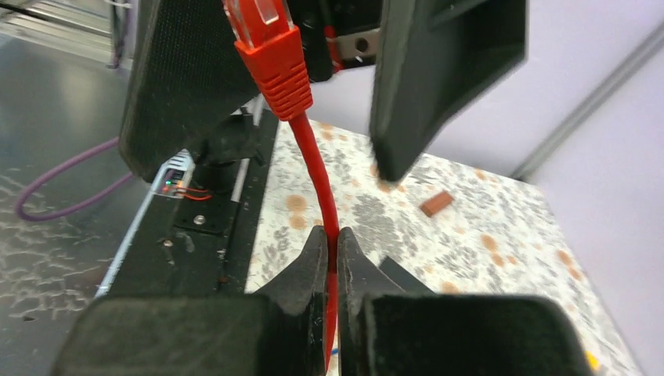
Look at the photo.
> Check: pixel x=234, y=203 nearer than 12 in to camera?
nope
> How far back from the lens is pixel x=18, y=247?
15.6 in
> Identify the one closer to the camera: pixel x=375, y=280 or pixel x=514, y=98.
pixel x=375, y=280
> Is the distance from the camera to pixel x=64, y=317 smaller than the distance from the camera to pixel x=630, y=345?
yep
